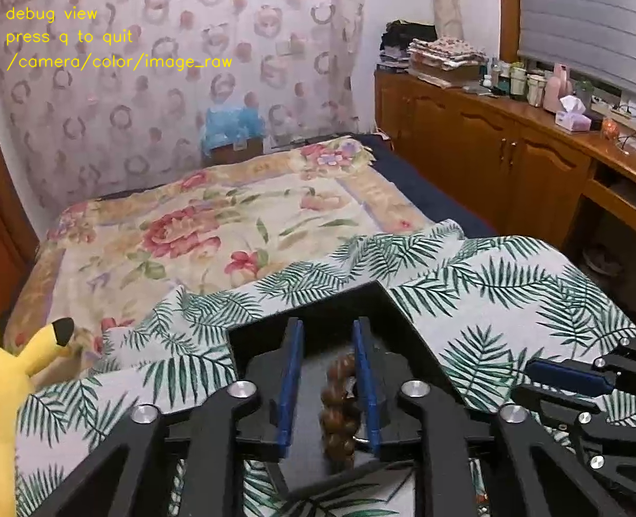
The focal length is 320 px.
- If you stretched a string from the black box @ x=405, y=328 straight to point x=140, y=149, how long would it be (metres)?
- 1.937 metres.
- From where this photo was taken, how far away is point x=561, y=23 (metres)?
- 0.929 metres.
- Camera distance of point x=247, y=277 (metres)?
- 0.774 metres.
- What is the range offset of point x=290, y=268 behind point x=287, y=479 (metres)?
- 0.584 metres.
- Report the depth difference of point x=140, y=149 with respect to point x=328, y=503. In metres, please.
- 1.467 metres.
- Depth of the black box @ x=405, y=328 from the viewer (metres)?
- 0.231 metres.
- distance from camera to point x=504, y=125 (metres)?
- 1.138 metres.
